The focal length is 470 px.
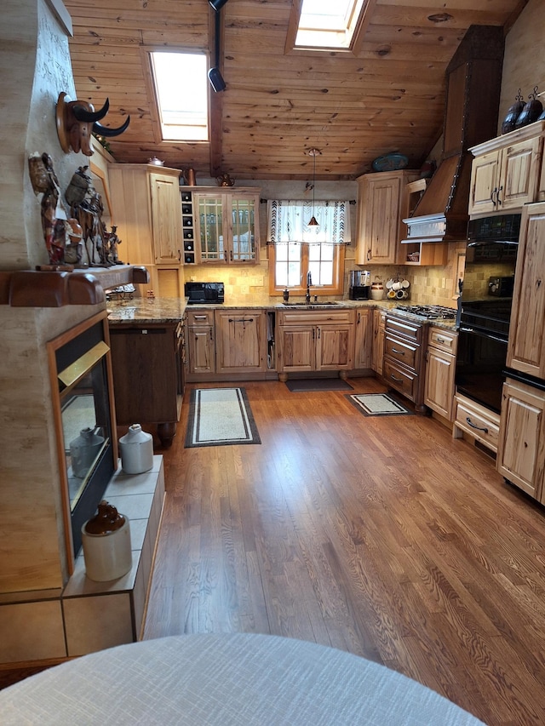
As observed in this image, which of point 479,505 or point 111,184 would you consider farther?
point 111,184

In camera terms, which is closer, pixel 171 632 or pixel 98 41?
pixel 171 632

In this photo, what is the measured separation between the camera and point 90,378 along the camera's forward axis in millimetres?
2305

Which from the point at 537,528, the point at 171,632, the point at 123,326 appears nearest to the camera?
the point at 171,632

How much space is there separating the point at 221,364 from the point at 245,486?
8.35 ft

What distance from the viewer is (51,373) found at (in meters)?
1.61

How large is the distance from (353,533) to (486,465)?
141cm

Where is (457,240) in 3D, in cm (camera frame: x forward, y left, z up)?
(429, -168, 111)

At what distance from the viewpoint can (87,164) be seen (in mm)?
2201

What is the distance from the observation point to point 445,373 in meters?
3.96

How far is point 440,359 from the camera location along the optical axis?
159 inches

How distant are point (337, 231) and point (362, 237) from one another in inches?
13.1

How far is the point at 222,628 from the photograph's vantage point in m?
1.90

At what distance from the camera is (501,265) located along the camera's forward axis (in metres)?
3.02

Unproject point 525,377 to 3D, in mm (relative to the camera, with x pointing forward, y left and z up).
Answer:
(2836, -1517, -87)

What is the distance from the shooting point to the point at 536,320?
8.87ft

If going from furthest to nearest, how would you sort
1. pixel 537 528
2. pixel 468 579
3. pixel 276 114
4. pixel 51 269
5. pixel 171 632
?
pixel 276 114 > pixel 537 528 > pixel 468 579 > pixel 171 632 > pixel 51 269

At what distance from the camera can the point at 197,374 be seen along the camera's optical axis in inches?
215

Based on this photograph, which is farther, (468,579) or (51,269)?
(468,579)

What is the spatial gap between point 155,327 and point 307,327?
7.85ft

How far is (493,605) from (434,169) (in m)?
4.42

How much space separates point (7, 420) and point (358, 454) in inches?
101

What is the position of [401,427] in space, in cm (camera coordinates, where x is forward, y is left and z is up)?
(416, -113, -57)
